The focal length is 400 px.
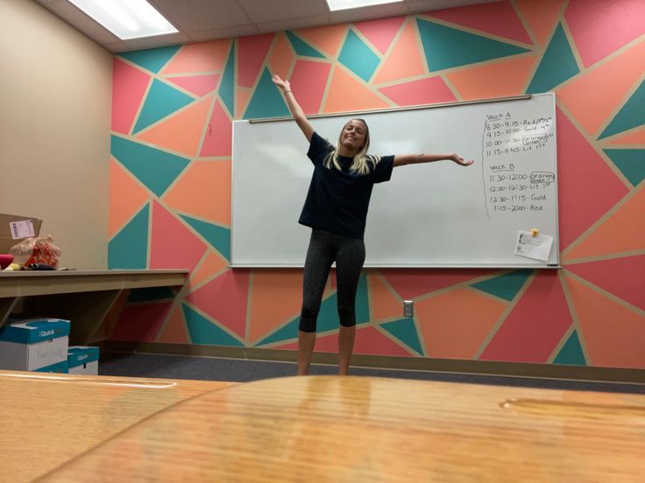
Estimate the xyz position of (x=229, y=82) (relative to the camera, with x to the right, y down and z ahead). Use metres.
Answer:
(-0.69, -1.18, 2.95)

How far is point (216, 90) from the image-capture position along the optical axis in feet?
9.75

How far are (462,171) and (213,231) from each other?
1786 millimetres

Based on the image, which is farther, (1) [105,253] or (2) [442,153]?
(1) [105,253]

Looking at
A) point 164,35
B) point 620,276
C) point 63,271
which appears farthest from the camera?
point 164,35

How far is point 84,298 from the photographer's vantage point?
257 cm

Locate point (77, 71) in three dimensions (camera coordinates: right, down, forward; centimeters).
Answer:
(-179, -124, 289)

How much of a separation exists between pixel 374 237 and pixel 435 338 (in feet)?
2.46

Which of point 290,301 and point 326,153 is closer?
point 326,153

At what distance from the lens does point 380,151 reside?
2.67 meters

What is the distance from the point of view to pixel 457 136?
255cm

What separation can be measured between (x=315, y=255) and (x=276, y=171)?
1.05m

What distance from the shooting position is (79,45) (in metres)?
2.91

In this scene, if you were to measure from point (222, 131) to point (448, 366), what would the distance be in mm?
2272

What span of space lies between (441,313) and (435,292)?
135 mm

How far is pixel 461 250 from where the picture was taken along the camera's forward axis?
8.24ft

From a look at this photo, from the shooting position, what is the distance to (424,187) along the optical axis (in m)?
2.59

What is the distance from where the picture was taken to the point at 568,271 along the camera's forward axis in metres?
2.37

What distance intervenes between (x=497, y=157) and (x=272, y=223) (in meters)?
1.53

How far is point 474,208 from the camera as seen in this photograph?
8.23 ft

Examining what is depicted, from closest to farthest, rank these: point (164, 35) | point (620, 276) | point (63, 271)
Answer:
point (63, 271) → point (620, 276) → point (164, 35)

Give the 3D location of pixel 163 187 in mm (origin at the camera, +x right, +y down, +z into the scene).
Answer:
(-1222, -414, 3047)

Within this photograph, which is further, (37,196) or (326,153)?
(37,196)
